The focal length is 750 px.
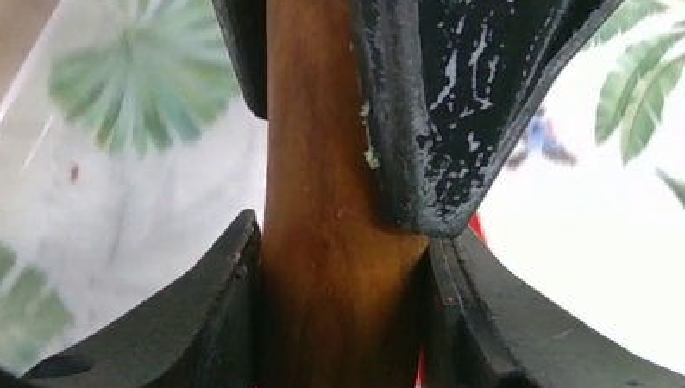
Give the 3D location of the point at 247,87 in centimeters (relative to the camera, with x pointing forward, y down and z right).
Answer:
(12.6, -1.8, -1.6)

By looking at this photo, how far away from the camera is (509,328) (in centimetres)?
8.9

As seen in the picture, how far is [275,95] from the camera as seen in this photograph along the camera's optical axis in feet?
0.350

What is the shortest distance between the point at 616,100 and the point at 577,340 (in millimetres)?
248

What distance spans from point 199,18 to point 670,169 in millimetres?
200

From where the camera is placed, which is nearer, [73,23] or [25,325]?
[25,325]

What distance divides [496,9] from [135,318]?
0.058 m

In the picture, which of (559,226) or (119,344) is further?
(559,226)

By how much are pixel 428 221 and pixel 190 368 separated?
4.2 cm

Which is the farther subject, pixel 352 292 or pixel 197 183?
pixel 197 183

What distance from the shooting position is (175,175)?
250 mm

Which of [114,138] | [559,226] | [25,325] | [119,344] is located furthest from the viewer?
[559,226]

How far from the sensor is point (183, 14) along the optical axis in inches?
10.48

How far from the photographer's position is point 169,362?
0.247 feet

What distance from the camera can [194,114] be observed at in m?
0.258

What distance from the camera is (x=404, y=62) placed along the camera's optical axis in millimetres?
85

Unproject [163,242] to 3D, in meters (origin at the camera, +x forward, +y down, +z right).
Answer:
(0.243, 0.015, -0.058)

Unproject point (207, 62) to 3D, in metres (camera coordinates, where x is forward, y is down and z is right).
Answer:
(0.264, -0.047, -0.048)

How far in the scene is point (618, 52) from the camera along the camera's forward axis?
31.8cm

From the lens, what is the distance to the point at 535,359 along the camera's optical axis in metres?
0.079

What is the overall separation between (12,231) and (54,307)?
27 millimetres

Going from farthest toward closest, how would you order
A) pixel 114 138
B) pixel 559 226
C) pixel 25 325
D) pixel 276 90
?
1. pixel 559 226
2. pixel 114 138
3. pixel 25 325
4. pixel 276 90

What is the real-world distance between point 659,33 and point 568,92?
0.063m
